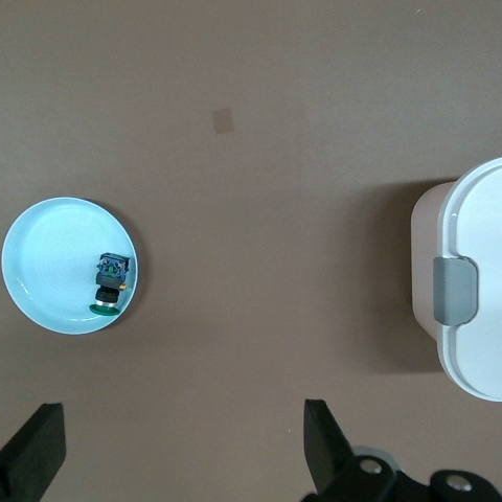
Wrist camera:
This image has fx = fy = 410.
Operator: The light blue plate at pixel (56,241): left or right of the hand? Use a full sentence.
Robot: The side of the gripper that the light blue plate at pixel (56,241) is on is the left.
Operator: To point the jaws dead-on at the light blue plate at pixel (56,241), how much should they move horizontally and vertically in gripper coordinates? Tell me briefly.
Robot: Go 20.0 cm left and 4.8 cm up.
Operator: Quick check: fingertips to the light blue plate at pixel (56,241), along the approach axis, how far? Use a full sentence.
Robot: The along-axis distance from the fingertips to the light blue plate at pixel (56,241) works out to 38.8 cm.
